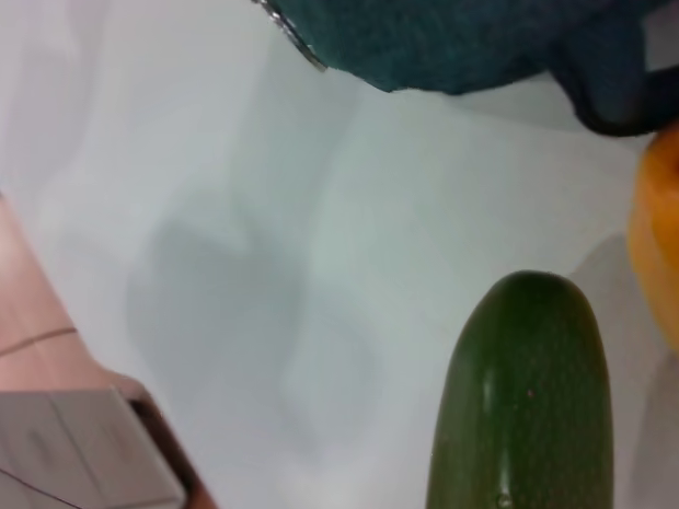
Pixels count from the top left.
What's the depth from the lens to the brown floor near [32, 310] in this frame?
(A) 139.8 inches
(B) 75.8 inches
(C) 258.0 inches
(B) 75.8 inches
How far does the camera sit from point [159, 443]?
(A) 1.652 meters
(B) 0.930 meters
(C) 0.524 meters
(A) 1.652 meters
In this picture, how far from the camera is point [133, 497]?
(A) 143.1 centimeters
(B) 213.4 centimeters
(A) 143.1 centimeters
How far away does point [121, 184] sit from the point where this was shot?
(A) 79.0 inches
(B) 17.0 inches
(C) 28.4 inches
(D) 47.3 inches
(B) 17.0 inches
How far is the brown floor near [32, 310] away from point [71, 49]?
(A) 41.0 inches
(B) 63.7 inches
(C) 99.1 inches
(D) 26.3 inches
(B) 63.7 inches
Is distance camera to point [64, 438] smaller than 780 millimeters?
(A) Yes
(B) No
(B) No
